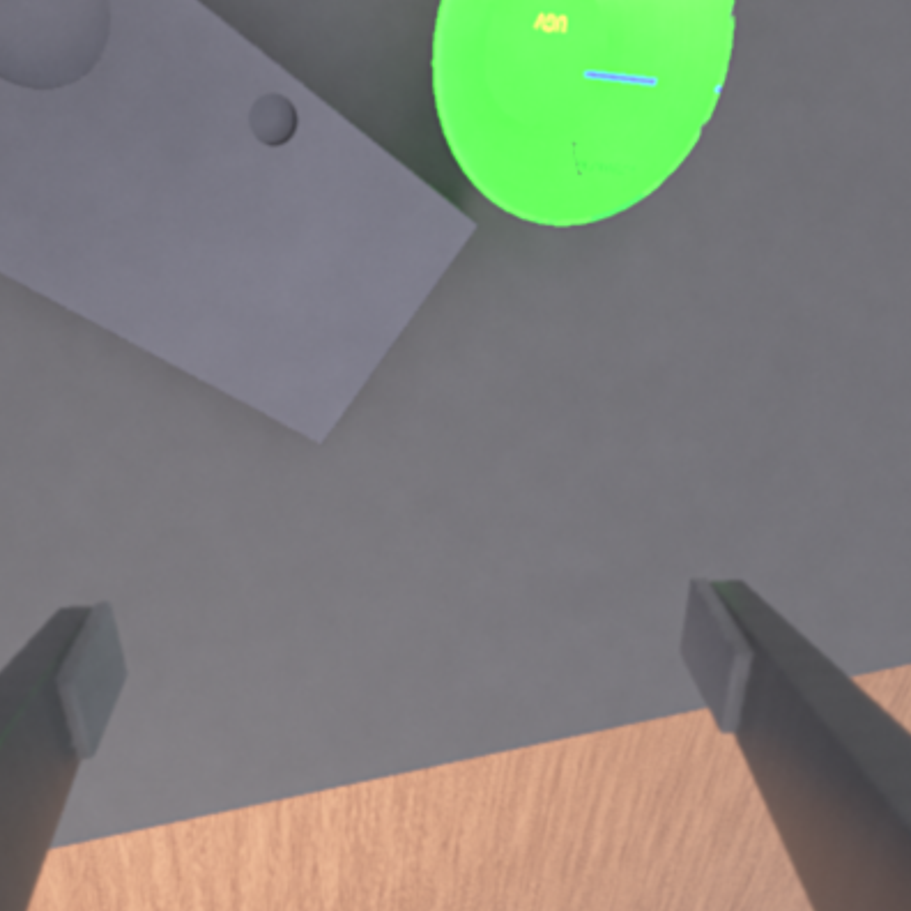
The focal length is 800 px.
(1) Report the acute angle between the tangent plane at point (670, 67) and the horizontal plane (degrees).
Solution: 46°
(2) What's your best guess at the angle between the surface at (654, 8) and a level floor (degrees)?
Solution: 43°
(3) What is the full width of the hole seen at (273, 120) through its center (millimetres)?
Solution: 15 millimeters
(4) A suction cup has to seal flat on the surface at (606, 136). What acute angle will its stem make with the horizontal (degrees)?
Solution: 47°
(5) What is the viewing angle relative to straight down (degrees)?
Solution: 36°
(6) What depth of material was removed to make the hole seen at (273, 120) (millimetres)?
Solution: 7 millimeters
